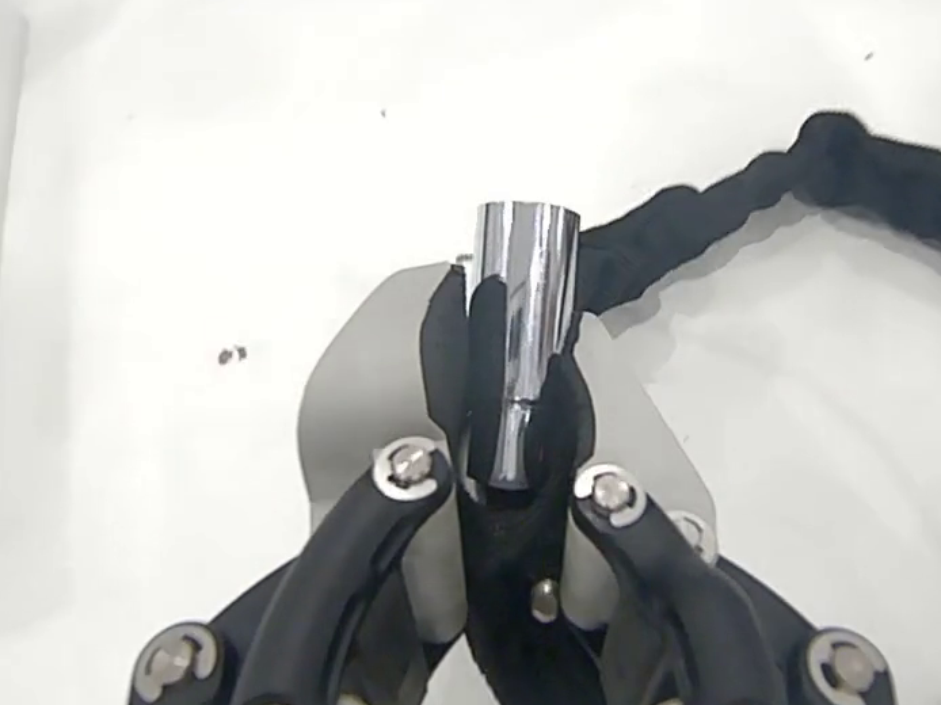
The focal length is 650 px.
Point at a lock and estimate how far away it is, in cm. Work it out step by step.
Location: (530, 269)
Edges: (507, 488), (529, 202)
Size in the image = sqrt((529 - 507)^2 + (488 - 202)^2) = 287 px
Actual size: about 5.3 cm
Distance from the camera = focal length * actual size / size in the image = 650 * 5.3 / 287 = 12.0 cm
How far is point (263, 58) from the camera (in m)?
0.267
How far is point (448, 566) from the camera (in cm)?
9.6
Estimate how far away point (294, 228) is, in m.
0.220
